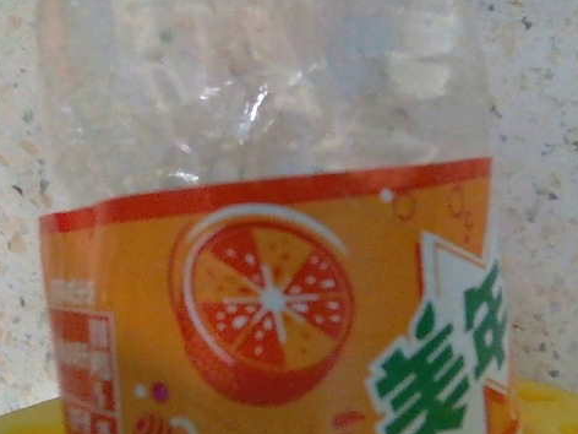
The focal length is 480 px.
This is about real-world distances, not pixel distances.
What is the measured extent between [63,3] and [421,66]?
69 millimetres

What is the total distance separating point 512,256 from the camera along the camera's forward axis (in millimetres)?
90

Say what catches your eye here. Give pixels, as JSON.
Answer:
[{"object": "crushed clear bottle", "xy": [270, 299]}]

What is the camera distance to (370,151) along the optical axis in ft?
0.287

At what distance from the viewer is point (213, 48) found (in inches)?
3.47

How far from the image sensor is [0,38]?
94 mm

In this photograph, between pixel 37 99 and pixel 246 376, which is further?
pixel 37 99

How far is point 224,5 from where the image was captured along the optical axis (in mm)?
88

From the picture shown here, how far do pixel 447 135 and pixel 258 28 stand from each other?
0.130 feet

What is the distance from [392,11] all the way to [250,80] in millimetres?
28

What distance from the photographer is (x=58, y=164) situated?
0.314 feet

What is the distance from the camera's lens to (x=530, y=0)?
0.278 feet

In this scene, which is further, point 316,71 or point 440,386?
point 316,71

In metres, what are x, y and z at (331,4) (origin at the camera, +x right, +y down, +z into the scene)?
(0.008, -0.038, 0.086)

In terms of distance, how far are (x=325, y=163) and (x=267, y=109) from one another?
14mm

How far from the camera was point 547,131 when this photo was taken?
0.285ft

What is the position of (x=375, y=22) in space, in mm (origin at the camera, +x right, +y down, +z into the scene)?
(16, -35, 86)
